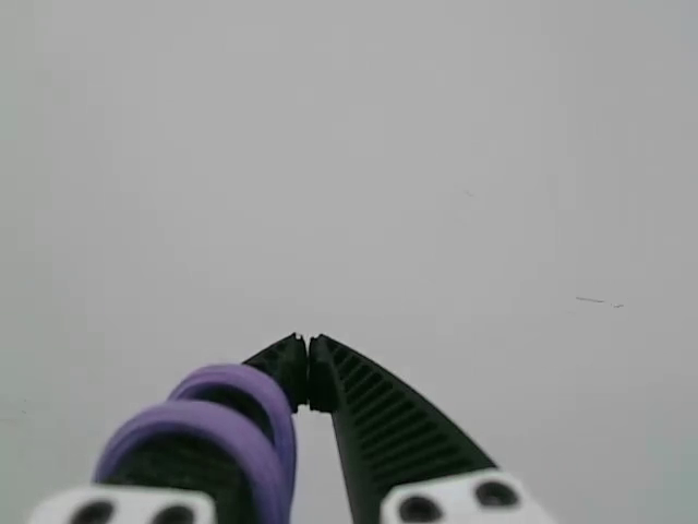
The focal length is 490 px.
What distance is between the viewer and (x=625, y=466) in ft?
1.142

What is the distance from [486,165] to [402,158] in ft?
0.186

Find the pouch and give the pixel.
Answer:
[224,421]

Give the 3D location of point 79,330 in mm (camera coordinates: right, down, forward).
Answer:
(-201, 56, 379)

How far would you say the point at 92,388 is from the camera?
383 mm

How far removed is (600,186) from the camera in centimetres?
33.1

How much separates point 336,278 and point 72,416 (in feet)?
0.777

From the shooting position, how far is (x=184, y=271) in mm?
365

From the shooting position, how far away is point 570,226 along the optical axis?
335 millimetres

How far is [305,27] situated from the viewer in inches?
13.26

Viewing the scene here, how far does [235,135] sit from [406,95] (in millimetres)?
122

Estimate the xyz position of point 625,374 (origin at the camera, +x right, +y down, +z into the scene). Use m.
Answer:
(0.197, 0.082, 0.344)

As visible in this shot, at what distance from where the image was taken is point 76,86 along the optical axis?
0.355 metres

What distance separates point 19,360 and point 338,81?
0.323 m

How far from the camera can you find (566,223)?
335 mm
